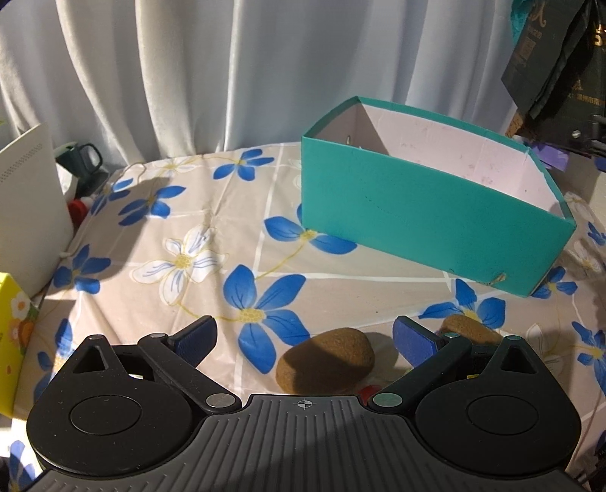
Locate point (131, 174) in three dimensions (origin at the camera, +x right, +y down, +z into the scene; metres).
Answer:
(-0.305, -0.134, 0.426)

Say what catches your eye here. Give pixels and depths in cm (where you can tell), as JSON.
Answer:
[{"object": "yellow carton", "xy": [11, 333]}, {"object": "white panel", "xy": [30, 204]}, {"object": "flowered tablecloth", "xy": [182, 265], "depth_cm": 28.1}, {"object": "teal box", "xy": [417, 212], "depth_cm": 24.7}, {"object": "brown kiwi", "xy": [326, 360], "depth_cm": 17.7}]

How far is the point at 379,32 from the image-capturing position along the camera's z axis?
37.4 centimetres

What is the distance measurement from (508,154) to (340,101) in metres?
0.31

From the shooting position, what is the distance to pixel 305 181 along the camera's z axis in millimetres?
279

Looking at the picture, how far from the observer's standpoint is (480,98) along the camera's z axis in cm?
47.3

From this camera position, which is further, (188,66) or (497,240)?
(188,66)

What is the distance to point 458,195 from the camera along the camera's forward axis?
0.21 metres

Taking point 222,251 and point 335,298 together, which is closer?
point 335,298

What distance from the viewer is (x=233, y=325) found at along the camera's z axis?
0.764 feet

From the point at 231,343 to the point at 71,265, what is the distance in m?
0.25

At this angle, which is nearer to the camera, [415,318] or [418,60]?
[415,318]

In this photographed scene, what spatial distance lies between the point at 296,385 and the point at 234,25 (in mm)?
447

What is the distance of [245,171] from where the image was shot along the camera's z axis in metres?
0.42

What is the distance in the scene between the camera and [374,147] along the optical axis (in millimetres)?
425

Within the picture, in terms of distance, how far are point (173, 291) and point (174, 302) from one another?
0.58 inches

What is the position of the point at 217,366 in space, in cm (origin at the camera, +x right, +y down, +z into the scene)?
(-6.8, 9.3, 20.4)

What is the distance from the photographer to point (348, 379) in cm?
17.3
